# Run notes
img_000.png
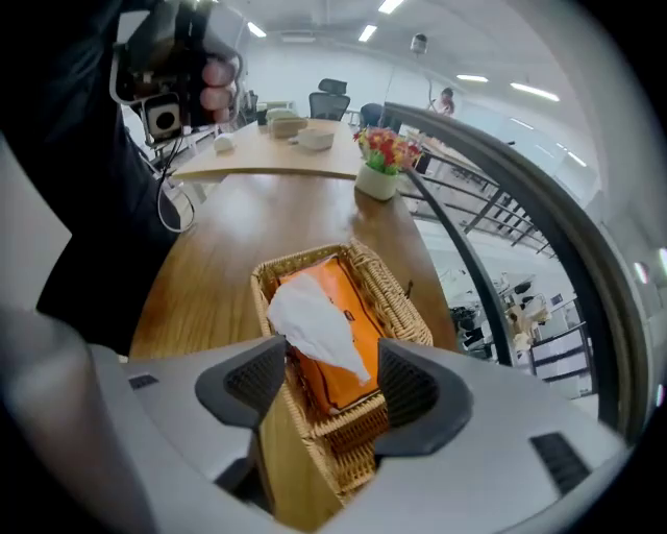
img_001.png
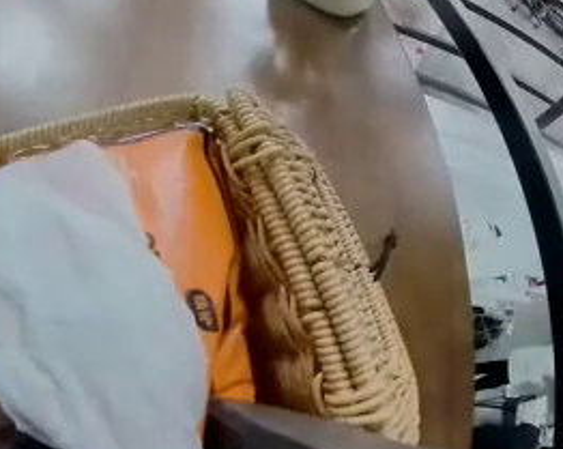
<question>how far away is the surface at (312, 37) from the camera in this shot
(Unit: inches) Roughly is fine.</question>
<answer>14</answer>
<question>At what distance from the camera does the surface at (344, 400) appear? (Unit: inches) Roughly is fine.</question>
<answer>4</answer>
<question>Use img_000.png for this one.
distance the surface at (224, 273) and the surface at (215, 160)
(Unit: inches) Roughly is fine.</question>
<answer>23</answer>
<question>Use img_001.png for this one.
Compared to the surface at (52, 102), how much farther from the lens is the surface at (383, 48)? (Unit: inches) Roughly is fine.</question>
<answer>7</answer>
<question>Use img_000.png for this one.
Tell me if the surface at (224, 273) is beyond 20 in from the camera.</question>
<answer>no</answer>
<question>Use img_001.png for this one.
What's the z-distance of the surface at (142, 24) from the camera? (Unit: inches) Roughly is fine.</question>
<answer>11</answer>
